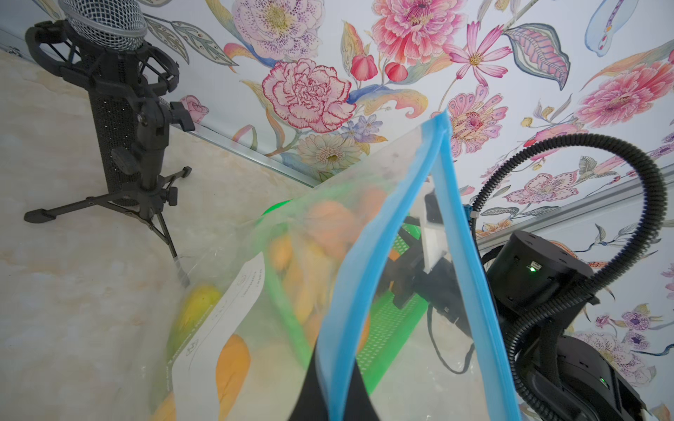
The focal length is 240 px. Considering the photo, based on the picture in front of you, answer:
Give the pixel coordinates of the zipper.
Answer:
(364,277)

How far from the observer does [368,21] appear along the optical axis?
322mm

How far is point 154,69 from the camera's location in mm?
228

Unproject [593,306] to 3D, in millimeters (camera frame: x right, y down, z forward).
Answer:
(652, 238, 591)

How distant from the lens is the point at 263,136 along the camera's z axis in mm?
474

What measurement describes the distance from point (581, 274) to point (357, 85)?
352mm

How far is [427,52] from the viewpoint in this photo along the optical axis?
0.354 m

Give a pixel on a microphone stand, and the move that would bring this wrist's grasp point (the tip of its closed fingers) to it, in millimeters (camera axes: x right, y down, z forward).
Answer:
(150, 165), offset (-172, -85, 126)

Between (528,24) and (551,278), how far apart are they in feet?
1.083

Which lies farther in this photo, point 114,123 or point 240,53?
point 240,53

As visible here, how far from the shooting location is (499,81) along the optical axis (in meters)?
0.390

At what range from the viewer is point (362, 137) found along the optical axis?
480mm

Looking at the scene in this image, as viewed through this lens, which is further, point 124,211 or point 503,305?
point 124,211

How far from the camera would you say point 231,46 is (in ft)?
1.142

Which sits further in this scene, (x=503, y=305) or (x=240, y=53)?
(x=240, y=53)

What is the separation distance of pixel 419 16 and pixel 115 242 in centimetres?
47.8

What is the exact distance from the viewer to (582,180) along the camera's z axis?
0.588 meters

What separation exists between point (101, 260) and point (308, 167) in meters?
0.371

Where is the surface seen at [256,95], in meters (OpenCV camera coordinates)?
(-0.132, -0.177, 0.406)
